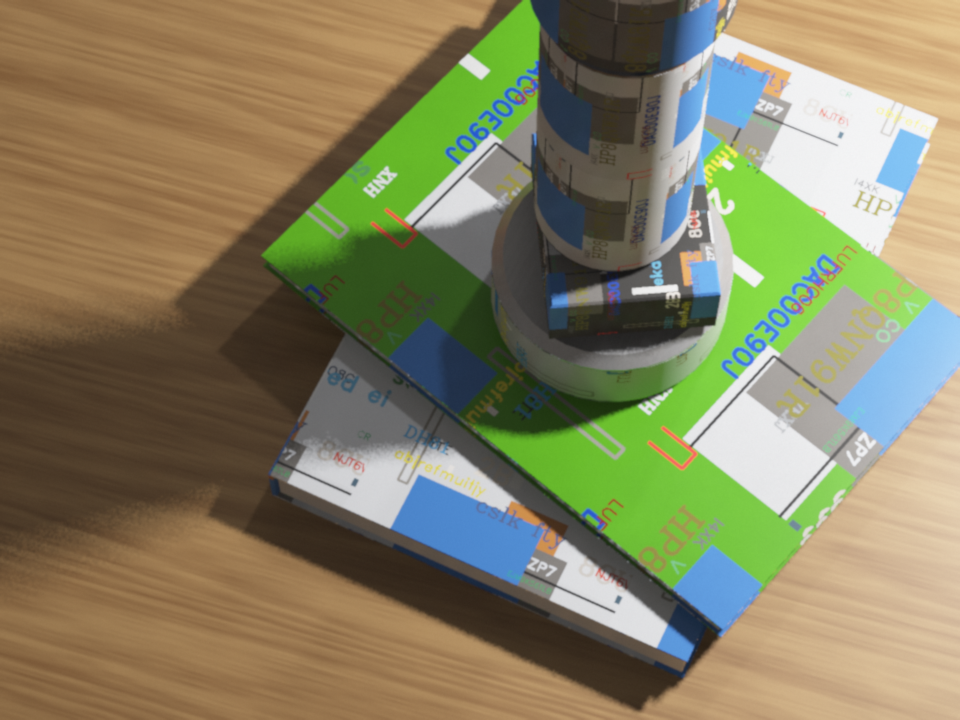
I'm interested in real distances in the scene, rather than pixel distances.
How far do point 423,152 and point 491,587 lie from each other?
0.543ft

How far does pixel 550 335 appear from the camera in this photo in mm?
871

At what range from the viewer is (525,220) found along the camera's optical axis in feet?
2.931

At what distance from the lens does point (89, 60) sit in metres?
0.997

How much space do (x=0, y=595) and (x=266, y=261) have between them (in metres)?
0.161

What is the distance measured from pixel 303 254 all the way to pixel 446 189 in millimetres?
59

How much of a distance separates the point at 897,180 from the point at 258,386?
0.250 meters

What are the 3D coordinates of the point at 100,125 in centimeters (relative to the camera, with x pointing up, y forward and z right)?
(9.1, 98.4, -14.7)

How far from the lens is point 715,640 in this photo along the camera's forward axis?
0.896 meters

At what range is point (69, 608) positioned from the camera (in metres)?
0.902

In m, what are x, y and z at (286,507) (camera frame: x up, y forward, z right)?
(-0.053, 0.918, -0.070)

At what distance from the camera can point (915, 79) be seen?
99.1cm

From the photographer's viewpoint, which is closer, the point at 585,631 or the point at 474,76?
the point at 585,631

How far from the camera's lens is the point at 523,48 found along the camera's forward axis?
96.4 cm

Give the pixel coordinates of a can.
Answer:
[616,156]

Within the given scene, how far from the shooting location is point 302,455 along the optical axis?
90.4 cm
